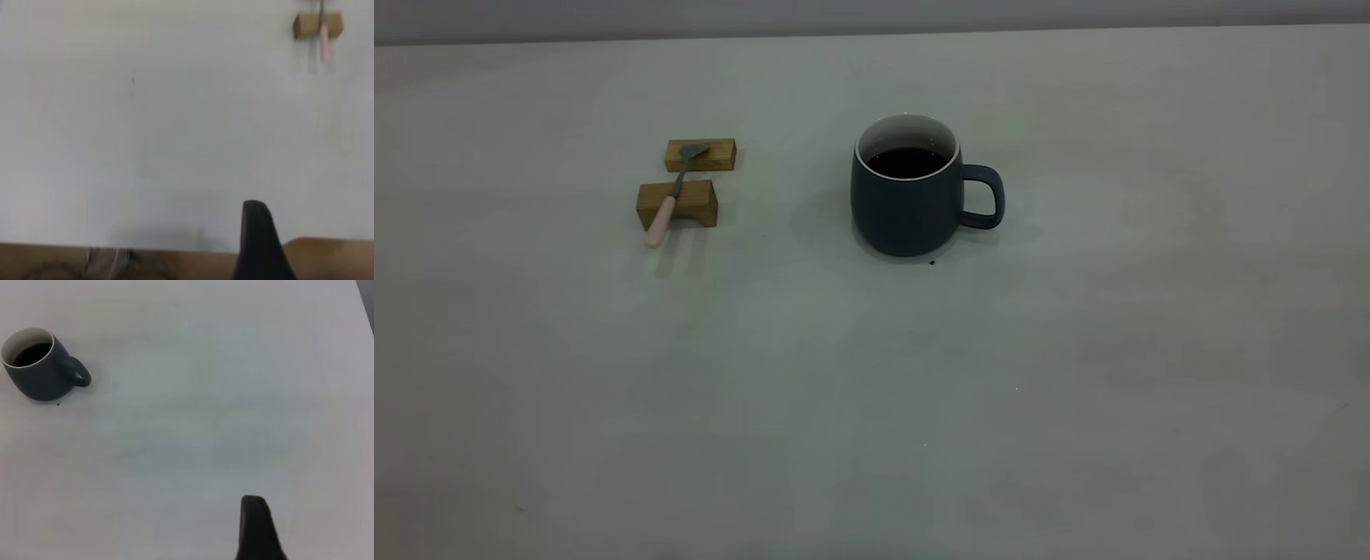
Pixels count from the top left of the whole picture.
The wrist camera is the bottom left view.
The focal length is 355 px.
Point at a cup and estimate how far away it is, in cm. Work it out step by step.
Pixel: (38, 373)
Edges: (19, 389), (63, 347)
Span in the image = √((63 - 19)² + (389 - 347)²) = 61 px
Physical span ≈ 9.1 cm
Depth = focal length × physical span / span in the image = 355 × 9.1 / 61 = 53.0 cm
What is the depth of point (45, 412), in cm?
55.1
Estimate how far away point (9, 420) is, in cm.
54.6
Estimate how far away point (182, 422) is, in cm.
53.3
